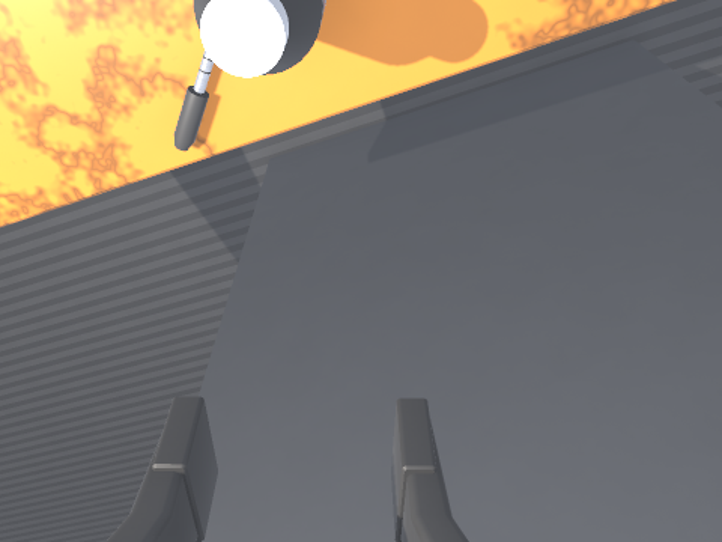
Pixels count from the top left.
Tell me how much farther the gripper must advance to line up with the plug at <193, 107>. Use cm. 23.9 cm or so.
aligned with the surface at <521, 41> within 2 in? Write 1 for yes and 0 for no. 0
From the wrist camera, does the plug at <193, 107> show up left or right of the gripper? left
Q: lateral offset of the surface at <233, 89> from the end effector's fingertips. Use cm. Something like 5.6 cm left.
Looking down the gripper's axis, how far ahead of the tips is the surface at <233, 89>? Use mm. 251 mm or so.
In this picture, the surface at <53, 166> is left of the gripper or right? I'd say left.
